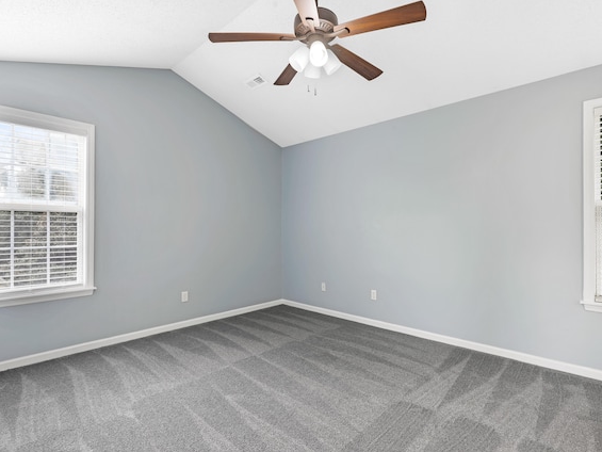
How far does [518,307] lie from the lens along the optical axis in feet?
9.97

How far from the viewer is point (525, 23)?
7.97 ft

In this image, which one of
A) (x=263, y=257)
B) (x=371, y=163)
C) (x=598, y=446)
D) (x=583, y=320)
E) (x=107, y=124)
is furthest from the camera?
(x=263, y=257)

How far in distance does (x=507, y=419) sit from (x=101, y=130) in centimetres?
433

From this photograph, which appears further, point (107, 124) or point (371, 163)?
point (371, 163)

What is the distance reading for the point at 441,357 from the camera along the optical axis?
3106 mm

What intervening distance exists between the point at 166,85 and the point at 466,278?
406cm

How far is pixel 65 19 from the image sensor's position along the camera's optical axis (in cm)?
234

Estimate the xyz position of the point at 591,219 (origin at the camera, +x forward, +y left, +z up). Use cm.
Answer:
(267, -243, 6)

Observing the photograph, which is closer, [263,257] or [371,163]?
[371,163]

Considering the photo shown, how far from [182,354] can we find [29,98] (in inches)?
109

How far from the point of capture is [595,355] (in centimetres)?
267

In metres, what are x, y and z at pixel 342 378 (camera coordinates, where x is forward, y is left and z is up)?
(2.71, -0.35, -1.28)

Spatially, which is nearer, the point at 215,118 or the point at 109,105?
the point at 109,105

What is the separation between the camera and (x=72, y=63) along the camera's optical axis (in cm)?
319

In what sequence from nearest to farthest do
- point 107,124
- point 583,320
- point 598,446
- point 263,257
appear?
point 598,446 → point 583,320 → point 107,124 → point 263,257

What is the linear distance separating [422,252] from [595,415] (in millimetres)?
1906

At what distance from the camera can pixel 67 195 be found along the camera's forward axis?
3234 millimetres

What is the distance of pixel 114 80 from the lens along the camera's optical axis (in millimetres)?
3494

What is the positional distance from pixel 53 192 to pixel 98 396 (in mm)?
1952

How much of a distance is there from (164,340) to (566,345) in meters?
3.90

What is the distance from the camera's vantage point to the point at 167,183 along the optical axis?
392 centimetres

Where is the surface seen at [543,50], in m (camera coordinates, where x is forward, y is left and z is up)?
(2.62, -1.99, 1.43)
